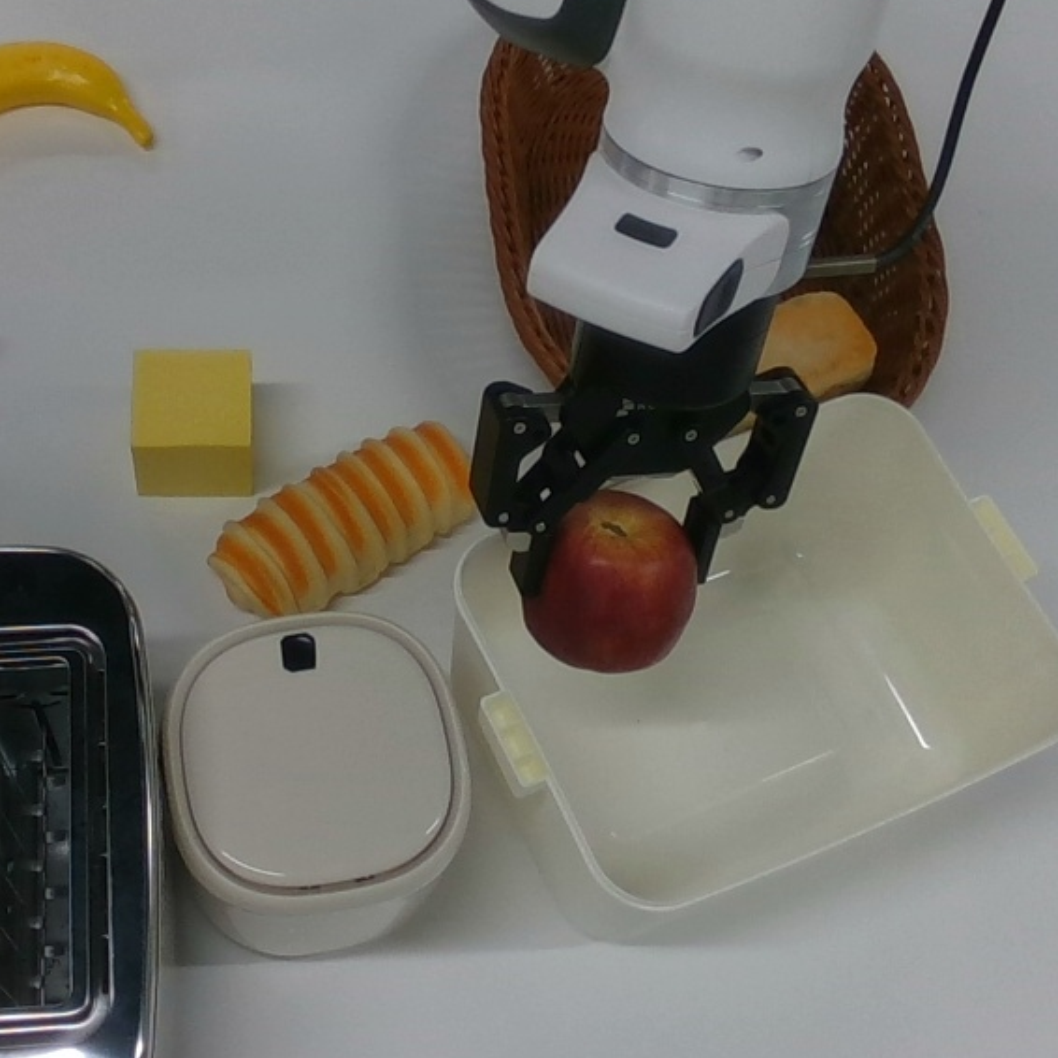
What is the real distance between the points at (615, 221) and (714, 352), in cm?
7.7
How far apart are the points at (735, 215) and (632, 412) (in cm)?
11.6
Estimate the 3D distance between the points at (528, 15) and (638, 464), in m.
0.20
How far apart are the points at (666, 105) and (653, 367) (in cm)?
10.7
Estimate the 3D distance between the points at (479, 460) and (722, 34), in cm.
21.9
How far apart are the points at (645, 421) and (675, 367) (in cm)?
5.1
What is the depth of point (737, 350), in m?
0.65
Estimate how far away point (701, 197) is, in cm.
59.2
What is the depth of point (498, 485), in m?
0.70
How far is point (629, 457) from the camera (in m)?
0.69
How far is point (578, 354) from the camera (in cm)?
67.7
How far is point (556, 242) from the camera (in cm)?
59.4
